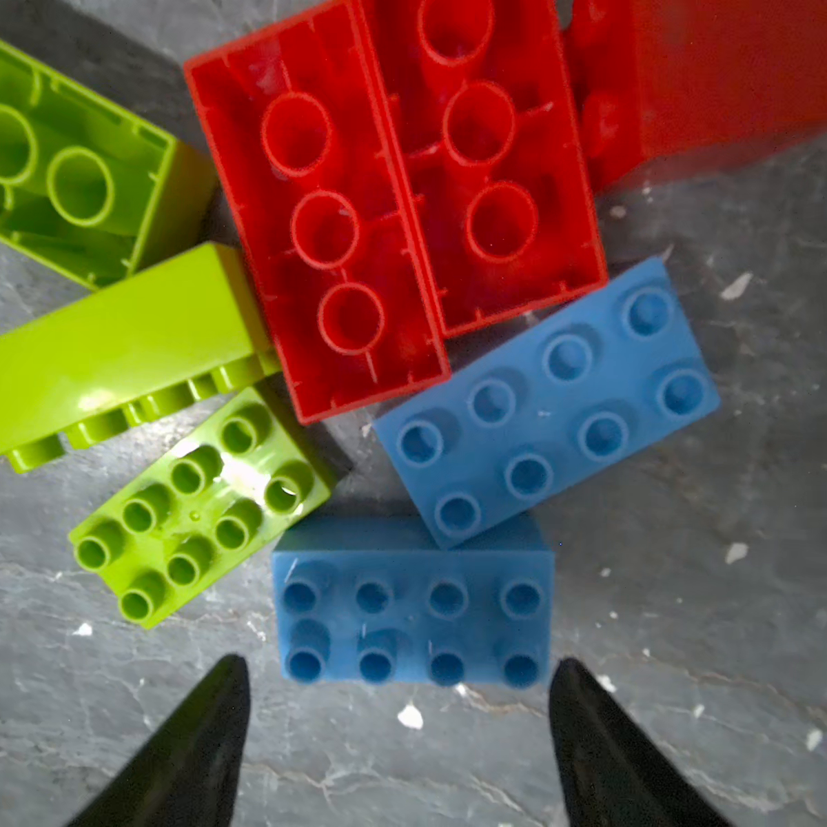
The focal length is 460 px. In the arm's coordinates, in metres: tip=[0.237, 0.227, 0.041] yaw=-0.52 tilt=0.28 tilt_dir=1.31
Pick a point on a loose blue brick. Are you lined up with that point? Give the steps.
Loose blue brick: pixel (411, 601)
Going straight down, the gripper lands at: (401, 640)
Error right in the picture ≈ 0.002 m
Error up in the picture ≈ 0.009 m
Picture right, in the arm's axes = (cos(yaw), sin(yaw)) = (cos(-0.52), sin(-0.52)) = (0.868, -0.497)
Picture up, in the arm's axes = (-sin(yaw), cos(yaw)) = (0.497, 0.868)
Move = error right × picture right + error up × picture up = 0.002 × (0.868, -0.497) + 0.009 × (0.497, 0.868) = (0.006, 0.007) m
Goal = tip + move = (0.237, 0.227) + (0.006, 0.007) = (0.243, 0.234) m
Distance to move = √(0.006² + 0.007²) = 0.009 m
Lined up (within 0.02 m)? 0.009 < 0.02, so yes
